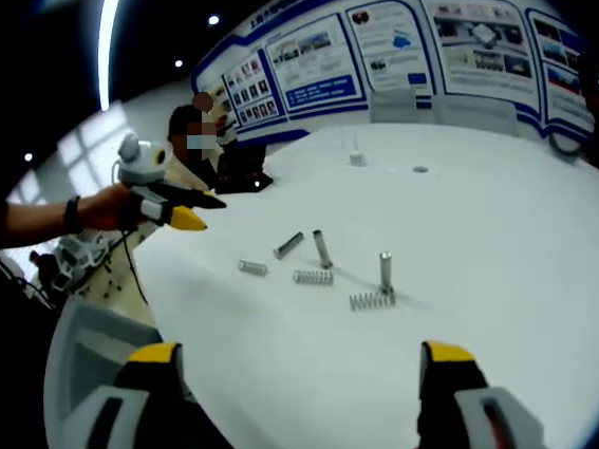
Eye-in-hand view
Along the camera's viewing axis, the pins at (x=323, y=247) is 27.9 centimeters out.
The distance separating the pins at (x=323, y=247) and pixel (x=466, y=199) is roughly 29.1 centimeters.
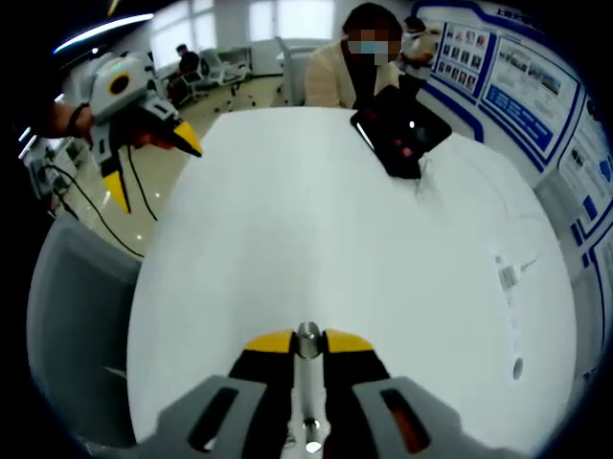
Along the camera's viewing axis, pixel (x=200, y=93) is 238.8 centimeters out.
The distance separating pixel (x=163, y=275) and the seated person at (x=360, y=68) is roughly 84.3 centimeters.
